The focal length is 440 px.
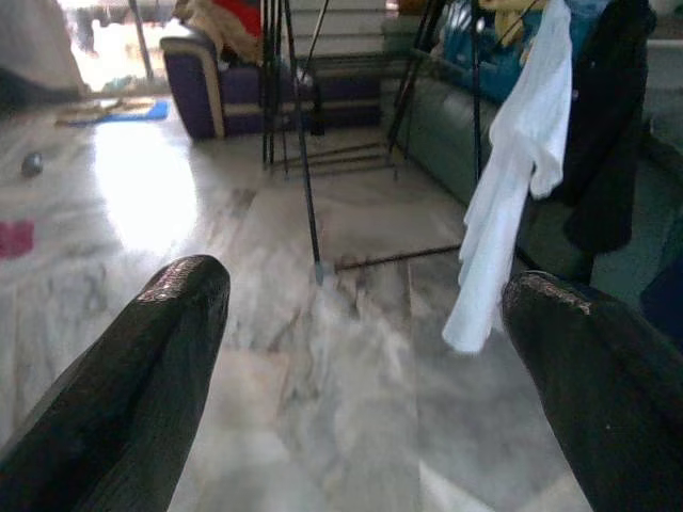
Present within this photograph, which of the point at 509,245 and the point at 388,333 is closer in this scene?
the point at 509,245

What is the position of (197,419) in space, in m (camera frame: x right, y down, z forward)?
(-0.028, 0.031, 0.083)

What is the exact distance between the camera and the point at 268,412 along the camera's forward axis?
93.1cm

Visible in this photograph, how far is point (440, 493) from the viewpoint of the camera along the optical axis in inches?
31.44

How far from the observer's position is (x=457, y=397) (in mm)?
961

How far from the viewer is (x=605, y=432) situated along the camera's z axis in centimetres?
6.9

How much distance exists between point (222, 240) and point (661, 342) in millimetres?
1473

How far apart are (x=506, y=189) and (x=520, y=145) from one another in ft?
0.29

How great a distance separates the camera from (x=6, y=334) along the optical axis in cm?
110.9

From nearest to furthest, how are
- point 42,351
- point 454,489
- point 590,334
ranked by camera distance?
1. point 590,334
2. point 454,489
3. point 42,351

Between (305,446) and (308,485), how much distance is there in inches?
3.07

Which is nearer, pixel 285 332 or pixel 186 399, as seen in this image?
pixel 186 399

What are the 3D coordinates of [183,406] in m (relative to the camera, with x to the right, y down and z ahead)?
(-0.027, 0.026, 0.073)

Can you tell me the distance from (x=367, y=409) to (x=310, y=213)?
1.793ft

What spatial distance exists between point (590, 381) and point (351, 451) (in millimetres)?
872

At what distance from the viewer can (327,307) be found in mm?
1197

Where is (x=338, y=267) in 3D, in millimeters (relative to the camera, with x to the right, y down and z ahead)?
(-17, 35, 1332)

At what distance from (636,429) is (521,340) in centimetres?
3.4

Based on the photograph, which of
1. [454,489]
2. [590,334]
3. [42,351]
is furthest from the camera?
[42,351]

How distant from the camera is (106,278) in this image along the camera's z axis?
1294 mm

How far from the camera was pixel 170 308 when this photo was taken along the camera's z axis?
0.07m

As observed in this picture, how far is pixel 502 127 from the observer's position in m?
0.77
